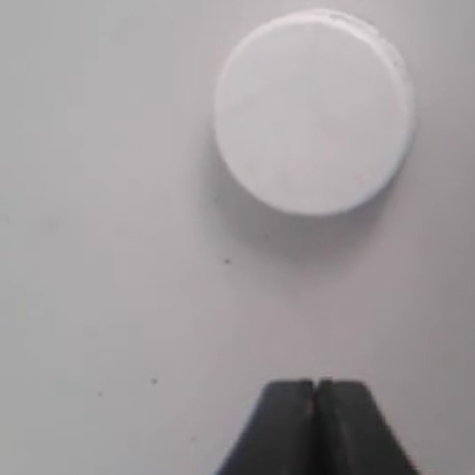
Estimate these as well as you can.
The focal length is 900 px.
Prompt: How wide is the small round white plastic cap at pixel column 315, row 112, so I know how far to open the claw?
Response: I'd estimate 1.5 inches.

